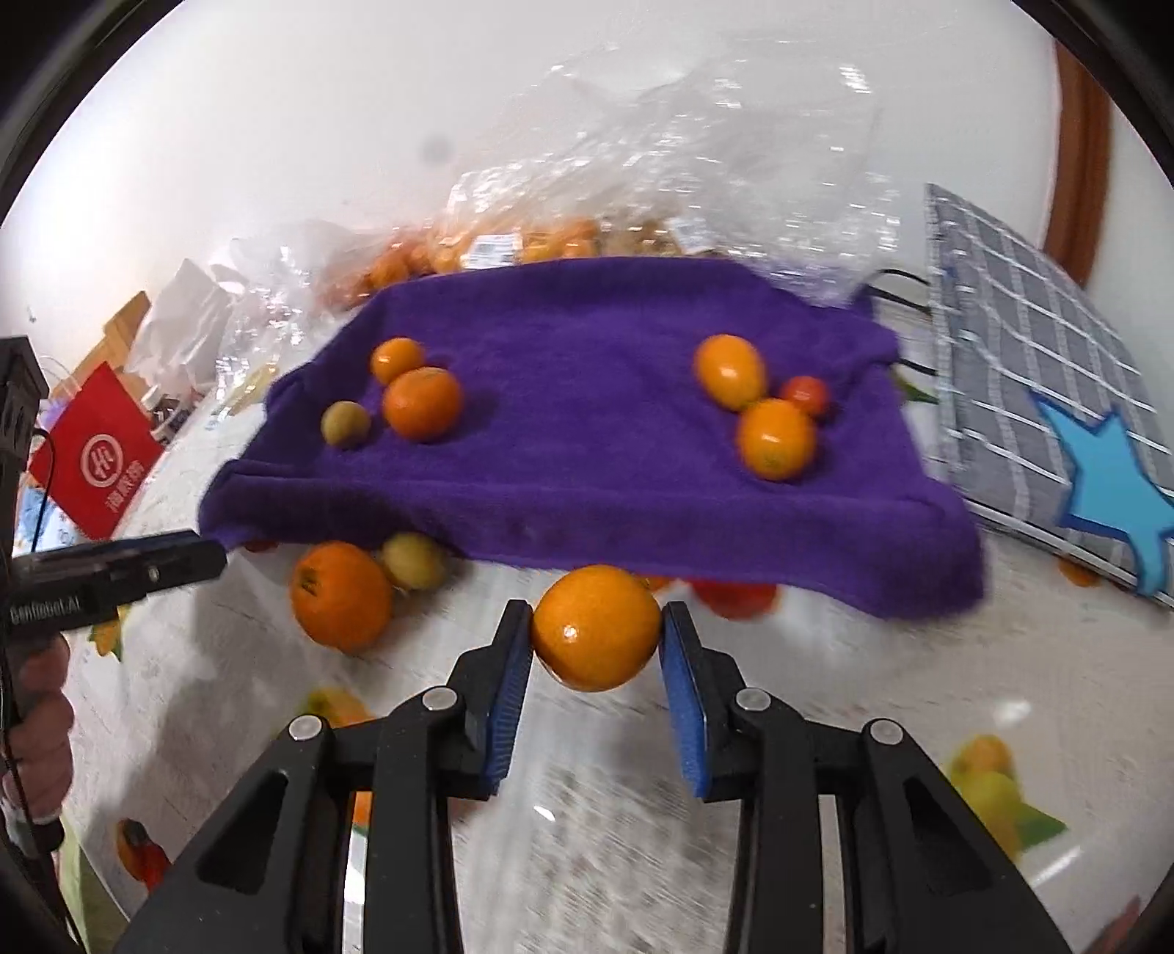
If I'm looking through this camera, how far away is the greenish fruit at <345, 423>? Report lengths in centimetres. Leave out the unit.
21.9
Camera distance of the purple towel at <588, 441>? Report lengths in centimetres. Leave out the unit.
20.9
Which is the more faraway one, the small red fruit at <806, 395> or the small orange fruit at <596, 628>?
small red fruit
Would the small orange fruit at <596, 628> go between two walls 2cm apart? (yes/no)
No
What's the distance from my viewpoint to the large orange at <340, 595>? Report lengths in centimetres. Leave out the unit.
14.1
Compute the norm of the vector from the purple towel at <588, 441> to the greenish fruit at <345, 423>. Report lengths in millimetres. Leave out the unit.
134
